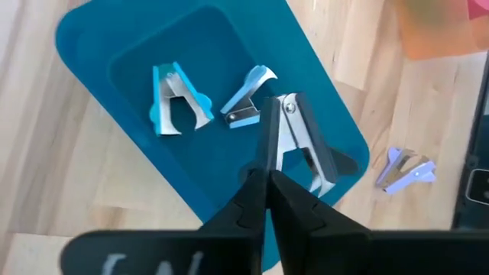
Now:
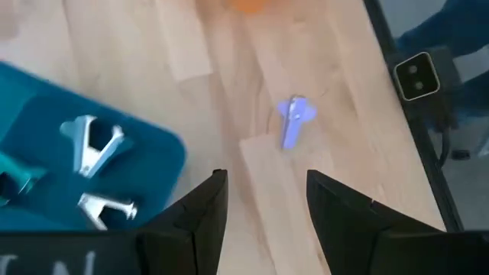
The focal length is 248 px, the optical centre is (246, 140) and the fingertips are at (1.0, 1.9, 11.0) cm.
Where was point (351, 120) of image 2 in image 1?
[425, 191]
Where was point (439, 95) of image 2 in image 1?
out of view
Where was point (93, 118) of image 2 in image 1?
[273, 76]
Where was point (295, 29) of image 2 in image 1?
[430, 93]
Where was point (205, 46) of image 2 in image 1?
[369, 62]
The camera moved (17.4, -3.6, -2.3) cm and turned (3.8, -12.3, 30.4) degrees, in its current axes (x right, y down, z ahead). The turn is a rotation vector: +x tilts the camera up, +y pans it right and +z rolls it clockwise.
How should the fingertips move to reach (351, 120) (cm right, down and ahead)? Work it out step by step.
Same point in image 1: (425, 191)
Lens distortion: small
With the camera's turn undone = (425, 191) rotated by (-3.8, 12.3, -30.4) degrees = (528, 85)
Parallax in x = 528 - 351 = 177 px
Pixels from centre = 528 - 246 = 282 px
Depth = (focal length * move right - pixels from centre * move ahead) / parallax = (248 * 17.4 - 282 * (-2.3)) / 177 = (4315.2 - (-648.6)) / 177 = 4963.8 / 177 = 28.0 cm
Right of the camera = (x - centre x) * depth / focal length = (351 - 246) * 28.0 / 248 = 11.9 cm
Down from the camera = (y - centre y) * depth / focal length = (120 - 140) * 28.0 / 248 = -2.3 cm
From the fingertips = (right, down, depth) - fingertips = (11.9, -2.3, 28.0) - (1.0, 1.9, 11.0) = (10.9, -4.2, 17.0) cm
Between the fingers? no
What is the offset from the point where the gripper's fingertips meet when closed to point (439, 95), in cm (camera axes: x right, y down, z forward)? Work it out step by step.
Same point in image 1: out of view, so can't triangulate
Depth by eye ~ 24.5 cm
Right of the camera ~ 19.3 cm
Down from the camera ~ -4.5 cm
From the fingertips = (right, down, depth) - fingertips = (19.3, -4.5, 24.5) - (1.0, 1.9, 11.0) = (18.3, -6.4, 13.5) cm
Between the fingers? no
